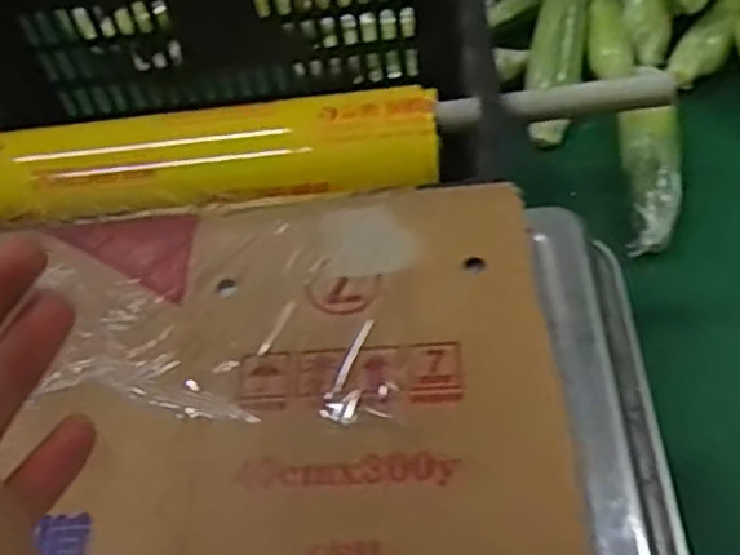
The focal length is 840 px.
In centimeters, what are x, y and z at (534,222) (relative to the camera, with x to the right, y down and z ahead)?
(9.4, -3.2, 48.2)

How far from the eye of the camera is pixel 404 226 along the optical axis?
493 mm

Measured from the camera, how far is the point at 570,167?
92.9 centimetres

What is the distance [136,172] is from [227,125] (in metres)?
0.080

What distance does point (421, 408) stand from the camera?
1.367 feet

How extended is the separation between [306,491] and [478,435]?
0.087m

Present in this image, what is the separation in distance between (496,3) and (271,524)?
822mm

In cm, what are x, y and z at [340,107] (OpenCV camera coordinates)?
(-2.2, -12.8, 62.7)

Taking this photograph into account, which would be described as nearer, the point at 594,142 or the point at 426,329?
the point at 426,329

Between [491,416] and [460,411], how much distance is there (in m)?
0.015

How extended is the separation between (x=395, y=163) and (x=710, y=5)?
0.554 m

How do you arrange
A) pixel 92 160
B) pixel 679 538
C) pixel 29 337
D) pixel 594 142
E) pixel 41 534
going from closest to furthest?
pixel 29 337 → pixel 41 534 → pixel 679 538 → pixel 92 160 → pixel 594 142

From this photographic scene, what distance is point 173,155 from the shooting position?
61.3 centimetres

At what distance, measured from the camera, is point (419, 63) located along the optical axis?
860 mm

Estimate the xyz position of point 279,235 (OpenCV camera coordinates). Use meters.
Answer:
(-0.054, -0.025, 0.500)

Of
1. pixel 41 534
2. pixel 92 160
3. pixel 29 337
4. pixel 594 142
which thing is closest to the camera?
pixel 29 337

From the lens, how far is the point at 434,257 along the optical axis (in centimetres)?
47.5

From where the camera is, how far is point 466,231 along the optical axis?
48.4cm

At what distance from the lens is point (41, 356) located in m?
0.208

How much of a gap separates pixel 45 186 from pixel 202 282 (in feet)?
0.804

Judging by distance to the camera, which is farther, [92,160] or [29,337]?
[92,160]

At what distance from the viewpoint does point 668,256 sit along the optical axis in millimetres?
811

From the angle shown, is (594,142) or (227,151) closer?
(227,151)
